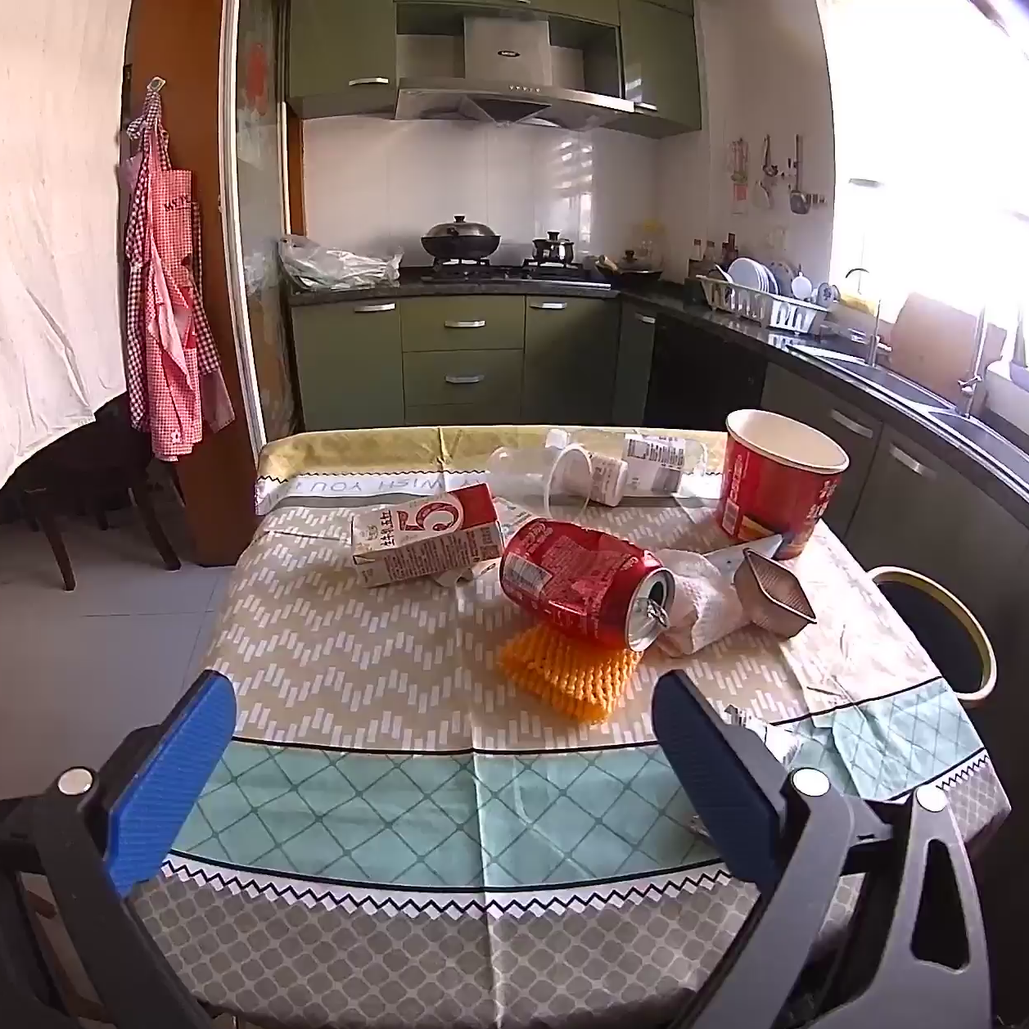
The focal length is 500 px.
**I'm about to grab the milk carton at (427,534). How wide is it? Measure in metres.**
Around 0.061 m across.

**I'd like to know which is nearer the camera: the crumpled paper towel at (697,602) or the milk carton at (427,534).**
The crumpled paper towel is closer.

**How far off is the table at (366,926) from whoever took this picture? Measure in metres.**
Maybe 0.182 m.

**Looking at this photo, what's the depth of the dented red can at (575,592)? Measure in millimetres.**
301 mm or so.

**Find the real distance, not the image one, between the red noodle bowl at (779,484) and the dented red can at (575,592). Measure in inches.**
That's roughly 9.3 in.

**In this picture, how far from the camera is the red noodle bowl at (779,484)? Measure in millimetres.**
Around 366 mm.

